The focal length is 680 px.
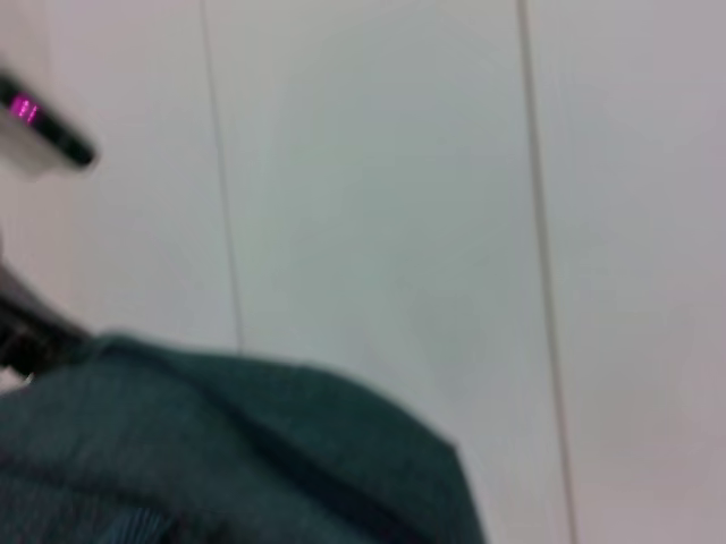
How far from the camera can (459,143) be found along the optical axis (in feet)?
1.577

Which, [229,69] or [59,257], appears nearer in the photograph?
[229,69]

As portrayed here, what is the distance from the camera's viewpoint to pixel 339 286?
1.842ft

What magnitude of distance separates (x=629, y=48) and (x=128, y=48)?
1.686 feet

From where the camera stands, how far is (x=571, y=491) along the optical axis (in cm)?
46.1

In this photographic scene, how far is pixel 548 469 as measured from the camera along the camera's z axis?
0.469 metres

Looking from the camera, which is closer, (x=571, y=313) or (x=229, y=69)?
(x=571, y=313)

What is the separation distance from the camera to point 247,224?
24.58 inches

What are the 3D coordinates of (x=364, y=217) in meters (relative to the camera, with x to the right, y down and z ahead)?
(-0.005, -0.045, 0.539)

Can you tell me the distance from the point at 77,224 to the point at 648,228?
0.650 m

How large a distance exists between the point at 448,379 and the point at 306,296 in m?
0.149

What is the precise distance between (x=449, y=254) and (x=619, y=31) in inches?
7.06

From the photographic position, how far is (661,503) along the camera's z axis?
422mm

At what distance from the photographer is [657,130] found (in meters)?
0.406

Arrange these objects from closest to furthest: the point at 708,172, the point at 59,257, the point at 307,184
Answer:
the point at 708,172, the point at 307,184, the point at 59,257

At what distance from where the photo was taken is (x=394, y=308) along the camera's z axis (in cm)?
52.9

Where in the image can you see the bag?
(227, 453)

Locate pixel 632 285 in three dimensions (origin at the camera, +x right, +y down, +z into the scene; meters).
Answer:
(0.160, 0.007, 0.423)
